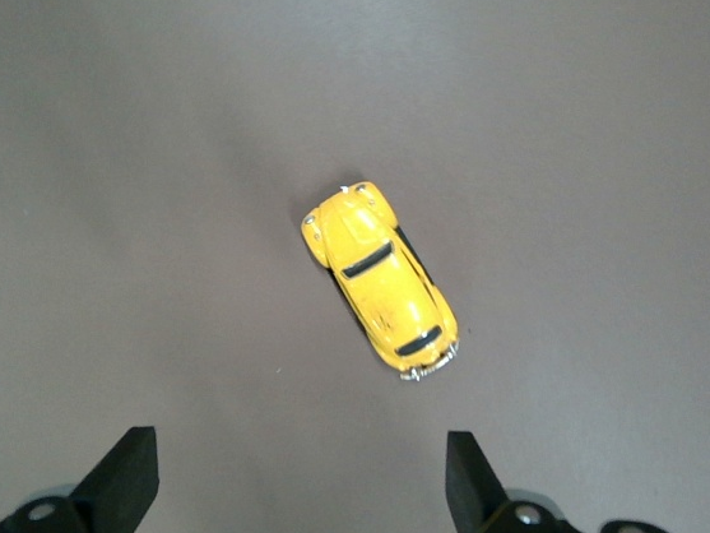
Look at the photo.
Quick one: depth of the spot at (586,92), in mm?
Approximately 265 mm

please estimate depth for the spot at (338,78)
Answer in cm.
Approximately 26.4 cm

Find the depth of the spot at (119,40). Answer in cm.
Approximately 26.0 cm

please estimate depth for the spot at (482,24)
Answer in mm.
Approximately 260 mm

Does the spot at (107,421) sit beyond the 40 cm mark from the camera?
No

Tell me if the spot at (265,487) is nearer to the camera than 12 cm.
No

